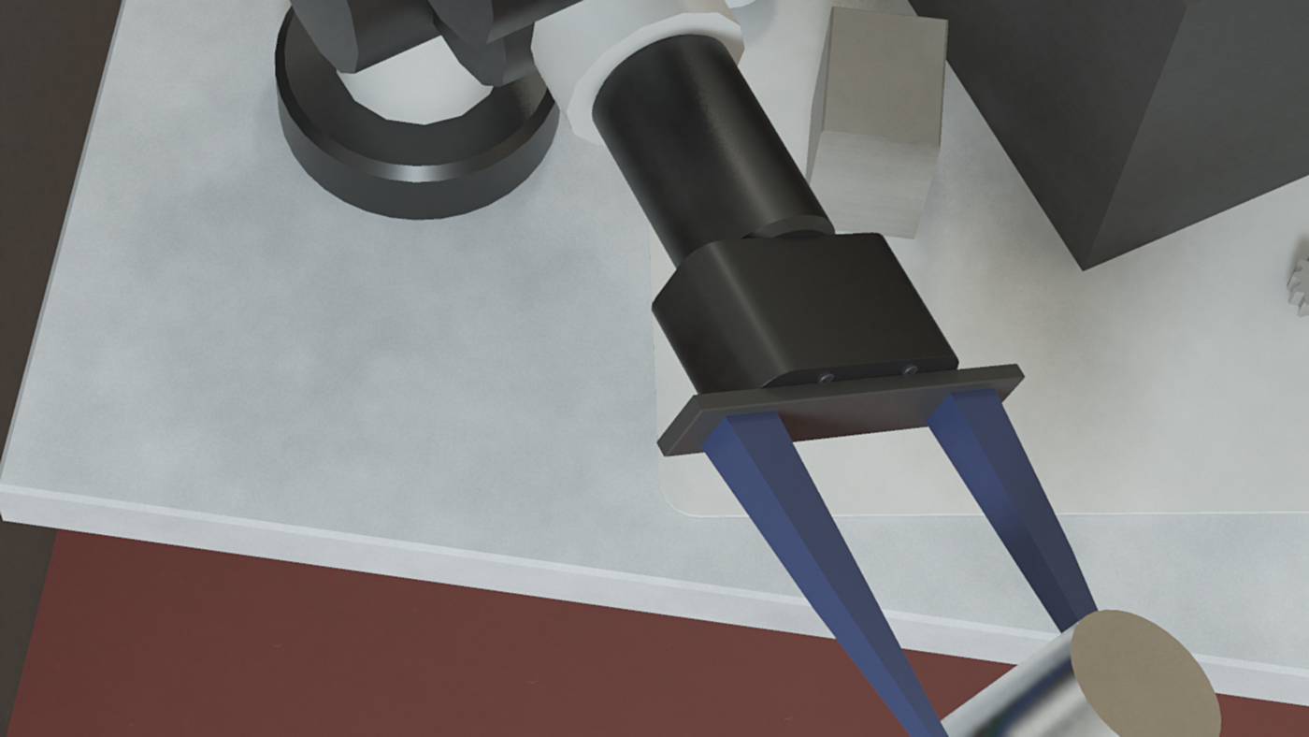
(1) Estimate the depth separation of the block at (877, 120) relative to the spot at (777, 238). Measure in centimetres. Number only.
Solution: 16.1
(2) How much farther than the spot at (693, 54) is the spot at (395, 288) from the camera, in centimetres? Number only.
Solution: 16.4
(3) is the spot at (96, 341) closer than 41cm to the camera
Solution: nope
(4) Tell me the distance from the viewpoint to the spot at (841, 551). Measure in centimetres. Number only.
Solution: 78.5
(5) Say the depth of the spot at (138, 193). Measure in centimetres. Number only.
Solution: 104.5
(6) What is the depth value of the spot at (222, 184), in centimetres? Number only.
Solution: 104.9
